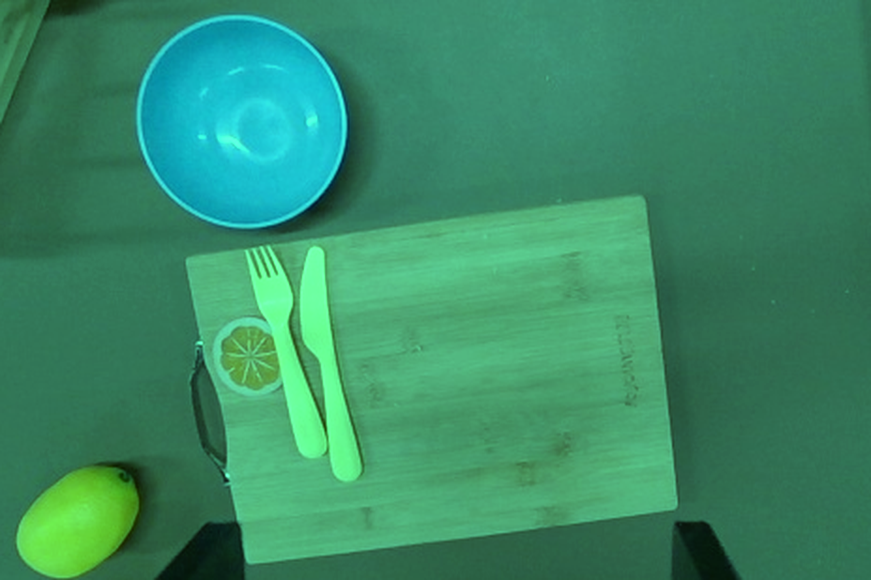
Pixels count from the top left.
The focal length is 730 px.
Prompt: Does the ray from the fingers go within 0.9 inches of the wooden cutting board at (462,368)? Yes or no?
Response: No

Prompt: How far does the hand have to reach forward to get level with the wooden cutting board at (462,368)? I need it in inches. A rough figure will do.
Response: Around 14 inches forward.

